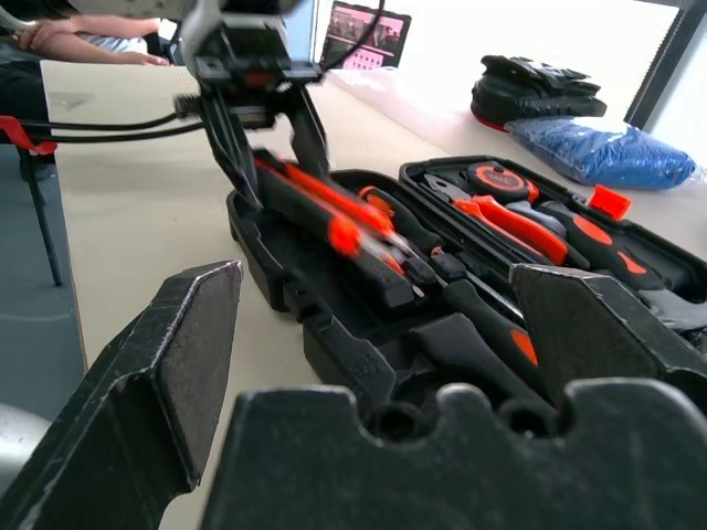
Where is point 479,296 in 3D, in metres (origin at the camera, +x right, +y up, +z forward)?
(0.077, -0.020, 0.254)

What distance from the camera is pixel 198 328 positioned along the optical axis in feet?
0.237

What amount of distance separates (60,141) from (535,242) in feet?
1.328

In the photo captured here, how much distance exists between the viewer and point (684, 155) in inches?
19.74

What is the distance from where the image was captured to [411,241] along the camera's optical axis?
0.951 feet

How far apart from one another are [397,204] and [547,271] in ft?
0.762

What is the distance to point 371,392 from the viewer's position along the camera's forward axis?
7.01 inches

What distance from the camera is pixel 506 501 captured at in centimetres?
4.3

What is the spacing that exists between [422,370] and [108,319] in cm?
16.9

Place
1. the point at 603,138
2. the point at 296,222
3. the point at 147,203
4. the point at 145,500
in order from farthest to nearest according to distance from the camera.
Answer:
the point at 603,138 → the point at 147,203 → the point at 296,222 → the point at 145,500

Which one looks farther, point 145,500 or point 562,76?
point 562,76

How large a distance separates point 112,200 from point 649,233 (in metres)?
0.415

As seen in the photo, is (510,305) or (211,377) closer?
(211,377)

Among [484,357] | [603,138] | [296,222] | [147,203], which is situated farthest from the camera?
[603,138]

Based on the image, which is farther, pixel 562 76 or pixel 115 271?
pixel 562 76

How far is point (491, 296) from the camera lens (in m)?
0.250

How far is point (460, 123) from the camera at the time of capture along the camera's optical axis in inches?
26.34

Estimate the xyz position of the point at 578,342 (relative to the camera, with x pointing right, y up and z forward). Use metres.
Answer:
(0.040, -0.014, 0.075)

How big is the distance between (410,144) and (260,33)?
0.347 m

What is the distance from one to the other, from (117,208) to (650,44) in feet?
2.772

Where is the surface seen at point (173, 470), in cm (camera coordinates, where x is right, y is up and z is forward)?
(-2.6, -3.1, 6.5)

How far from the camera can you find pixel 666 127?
705mm

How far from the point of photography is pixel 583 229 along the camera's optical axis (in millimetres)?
323
